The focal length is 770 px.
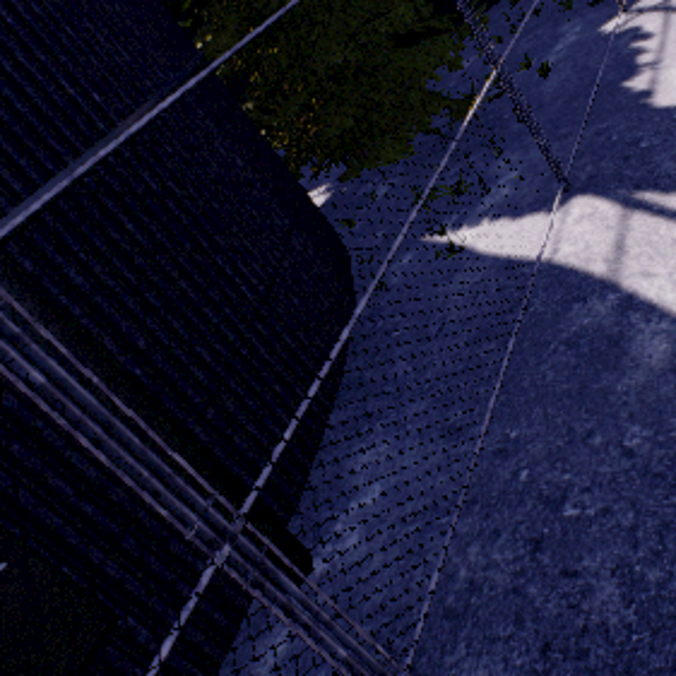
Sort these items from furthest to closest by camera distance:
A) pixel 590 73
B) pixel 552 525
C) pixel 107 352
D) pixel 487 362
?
pixel 590 73, pixel 487 362, pixel 107 352, pixel 552 525

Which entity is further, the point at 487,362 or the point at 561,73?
the point at 561,73

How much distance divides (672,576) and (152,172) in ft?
16.1

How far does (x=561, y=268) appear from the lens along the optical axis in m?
6.61

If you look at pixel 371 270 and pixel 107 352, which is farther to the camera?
pixel 371 270

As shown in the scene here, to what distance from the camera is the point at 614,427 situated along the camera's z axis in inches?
197

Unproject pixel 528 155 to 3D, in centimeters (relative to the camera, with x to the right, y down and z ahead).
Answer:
(236, -226, 906)

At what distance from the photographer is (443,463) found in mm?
5661

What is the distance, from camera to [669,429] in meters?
4.81

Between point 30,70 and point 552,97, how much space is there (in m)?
6.77

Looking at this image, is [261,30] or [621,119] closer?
[261,30]

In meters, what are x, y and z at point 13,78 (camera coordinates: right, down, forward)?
(-2.18, -1.83, 5.74)

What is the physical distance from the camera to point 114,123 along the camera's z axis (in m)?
6.40

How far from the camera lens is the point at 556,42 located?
1197 centimetres

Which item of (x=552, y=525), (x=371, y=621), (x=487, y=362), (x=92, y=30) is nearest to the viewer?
(x=552, y=525)

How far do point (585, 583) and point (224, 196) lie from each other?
477 cm

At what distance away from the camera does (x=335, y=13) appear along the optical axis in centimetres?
1024

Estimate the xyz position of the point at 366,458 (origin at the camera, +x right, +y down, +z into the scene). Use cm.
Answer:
(28, 94, 636)

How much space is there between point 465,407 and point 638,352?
1.40 m

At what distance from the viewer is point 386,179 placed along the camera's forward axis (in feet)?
36.1

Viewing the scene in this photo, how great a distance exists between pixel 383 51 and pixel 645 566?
8.33 metres

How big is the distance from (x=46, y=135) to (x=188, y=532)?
3452mm

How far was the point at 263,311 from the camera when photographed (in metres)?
7.05
